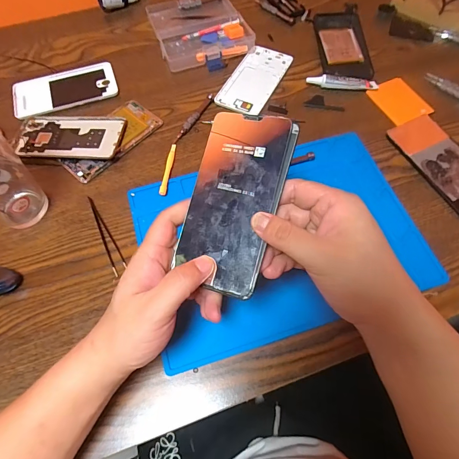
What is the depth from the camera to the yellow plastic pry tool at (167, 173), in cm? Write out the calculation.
Opposite edges: (173, 143), (161, 195)
True size across the view ≈ 7.0 cm
Size in pixels = √((173 - 161)² + (195 - 143)²) = 53 px
Focal length ≈ 330 px
Distance from the camera = focal length × true size / size in pixels = 330 × 7.0 / 53 = 43.6 cm
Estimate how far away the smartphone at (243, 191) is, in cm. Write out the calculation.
Opposite edges: (263, 116), (212, 290)
True size across the view ≈ 15.0 cm
Size in pixels = √((263 - 212)² + (290 - 116)²) = 181 px
Distance from the camera = focal length × true size / size in pixels = 330 × 15.0 / 181 = 27.3 cm
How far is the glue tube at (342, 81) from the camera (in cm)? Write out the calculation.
Opposite edges: (306, 79), (378, 88)
True size across the view ≈ 10.9 cm
Size in pixels = √((378 - 306)² + (88 - 79)²) = 73 px
Distance from the camera = focal length × true size / size in pixels = 330 × 10.9 / 73 = 49.3 cm
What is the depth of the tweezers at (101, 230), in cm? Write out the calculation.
Opposite edges: (88, 196), (118, 277)
True size across the view ≈ 10.4 cm
Size in pixels = √((118 - 88)² + (277 - 196)²) = 86 px
Distance from the camera = focal length × true size / size in pixels = 330 × 10.4 / 86 = 39.9 cm
